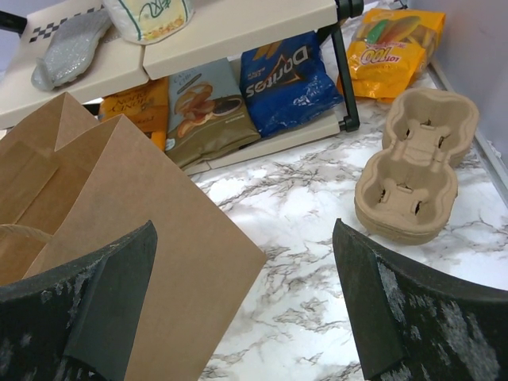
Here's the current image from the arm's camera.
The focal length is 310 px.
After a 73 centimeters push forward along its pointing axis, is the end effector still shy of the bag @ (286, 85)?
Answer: nope
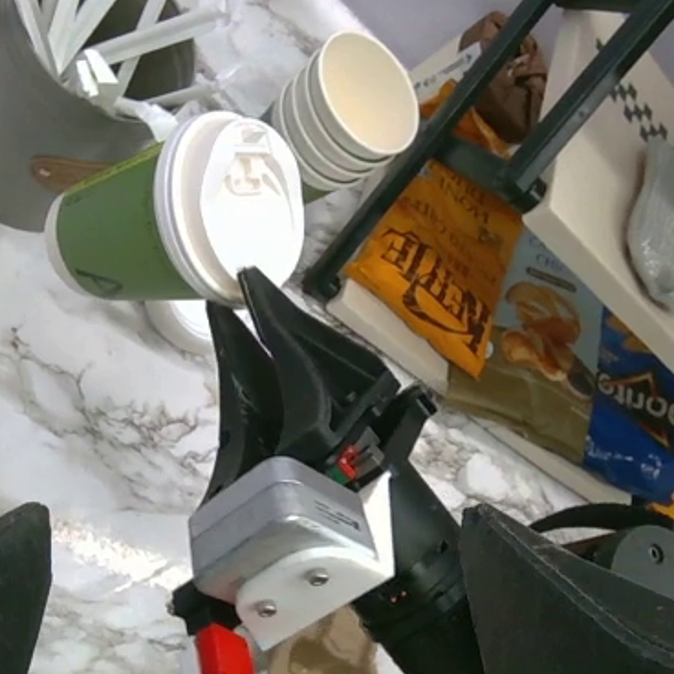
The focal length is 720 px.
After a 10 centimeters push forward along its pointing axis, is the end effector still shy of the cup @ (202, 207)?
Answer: yep
